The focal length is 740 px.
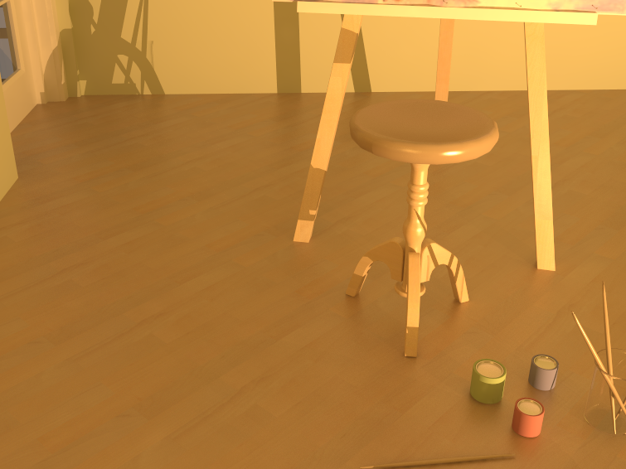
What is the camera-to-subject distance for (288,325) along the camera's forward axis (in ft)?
6.38

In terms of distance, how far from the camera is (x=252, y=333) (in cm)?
191

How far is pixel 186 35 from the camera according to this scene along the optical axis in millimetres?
3590

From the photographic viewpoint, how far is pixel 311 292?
208 centimetres

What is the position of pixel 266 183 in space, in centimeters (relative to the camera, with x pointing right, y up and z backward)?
(-17, 19, -275)

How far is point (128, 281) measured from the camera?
212 centimetres

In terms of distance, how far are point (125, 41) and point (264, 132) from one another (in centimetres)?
94

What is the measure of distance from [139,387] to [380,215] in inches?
43.8

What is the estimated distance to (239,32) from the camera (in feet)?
11.8

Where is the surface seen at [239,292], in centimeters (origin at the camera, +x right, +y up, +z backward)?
(-21, -16, -208)

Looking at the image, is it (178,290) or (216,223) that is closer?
(178,290)

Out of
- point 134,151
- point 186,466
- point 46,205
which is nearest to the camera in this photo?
point 186,466

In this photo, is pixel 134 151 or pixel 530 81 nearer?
pixel 530 81

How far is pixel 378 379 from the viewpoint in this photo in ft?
5.77

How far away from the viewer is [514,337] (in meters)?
1.91

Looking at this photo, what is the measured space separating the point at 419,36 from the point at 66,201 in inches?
77.7

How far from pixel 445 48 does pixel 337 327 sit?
4.40ft

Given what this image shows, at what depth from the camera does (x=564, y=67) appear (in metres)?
3.78

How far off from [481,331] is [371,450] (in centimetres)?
53

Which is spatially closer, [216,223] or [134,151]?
[216,223]

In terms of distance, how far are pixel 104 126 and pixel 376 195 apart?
1376 millimetres

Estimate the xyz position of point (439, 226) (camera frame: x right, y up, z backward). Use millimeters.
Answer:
(416, 27, -2455)

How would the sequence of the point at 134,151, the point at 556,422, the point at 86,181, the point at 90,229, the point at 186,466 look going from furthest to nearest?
the point at 134,151 → the point at 86,181 → the point at 90,229 → the point at 556,422 → the point at 186,466
